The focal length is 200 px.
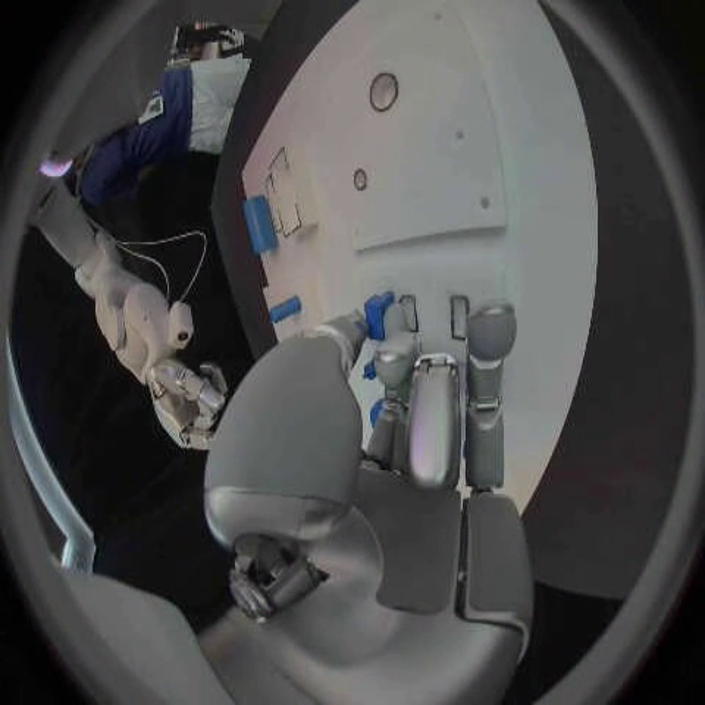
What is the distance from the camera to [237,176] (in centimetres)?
26.8

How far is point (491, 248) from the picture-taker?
89mm

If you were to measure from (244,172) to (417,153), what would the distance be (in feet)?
0.93

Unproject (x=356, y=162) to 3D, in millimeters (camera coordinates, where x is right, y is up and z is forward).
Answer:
(1, 108, 117)

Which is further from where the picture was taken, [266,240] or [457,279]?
[266,240]

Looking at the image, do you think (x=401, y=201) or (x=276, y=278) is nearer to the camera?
(x=401, y=201)

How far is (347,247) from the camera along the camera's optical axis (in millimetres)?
158

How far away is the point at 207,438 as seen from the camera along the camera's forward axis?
234 millimetres

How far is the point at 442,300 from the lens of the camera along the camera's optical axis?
0.12m

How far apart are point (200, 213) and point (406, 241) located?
0.61 m

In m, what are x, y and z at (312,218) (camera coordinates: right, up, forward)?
(-0.039, 0.100, 0.166)

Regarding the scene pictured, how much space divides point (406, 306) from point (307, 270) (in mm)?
122

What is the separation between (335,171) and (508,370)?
169 mm

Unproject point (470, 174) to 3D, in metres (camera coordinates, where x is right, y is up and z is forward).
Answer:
(0.059, 0.074, 0.076)

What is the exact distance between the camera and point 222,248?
1.453 ft

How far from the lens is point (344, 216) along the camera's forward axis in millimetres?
145

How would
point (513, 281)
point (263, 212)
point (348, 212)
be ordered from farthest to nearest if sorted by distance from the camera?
point (263, 212)
point (348, 212)
point (513, 281)

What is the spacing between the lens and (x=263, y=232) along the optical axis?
8.41 inches

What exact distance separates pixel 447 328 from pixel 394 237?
0.191 feet

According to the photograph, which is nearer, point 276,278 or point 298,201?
point 298,201

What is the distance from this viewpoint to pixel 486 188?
0.243ft

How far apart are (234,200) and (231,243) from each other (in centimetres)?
9.8

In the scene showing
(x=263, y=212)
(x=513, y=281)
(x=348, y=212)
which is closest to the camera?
(x=513, y=281)
